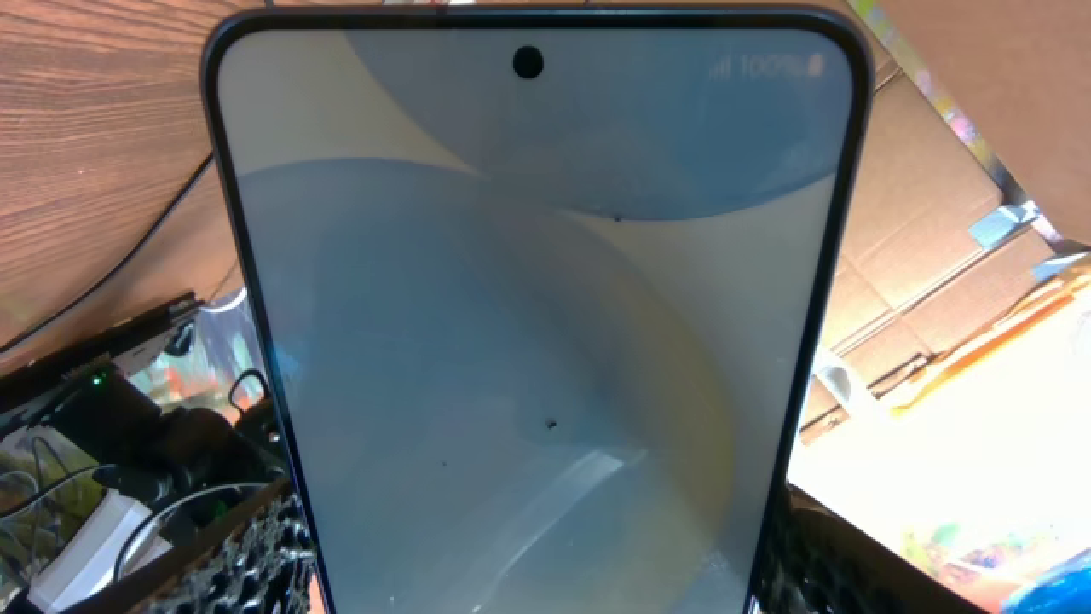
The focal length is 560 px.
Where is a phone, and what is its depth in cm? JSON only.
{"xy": [536, 186], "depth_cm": 6.5}
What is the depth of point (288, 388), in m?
0.077
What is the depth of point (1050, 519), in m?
1.003
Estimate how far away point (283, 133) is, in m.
0.063
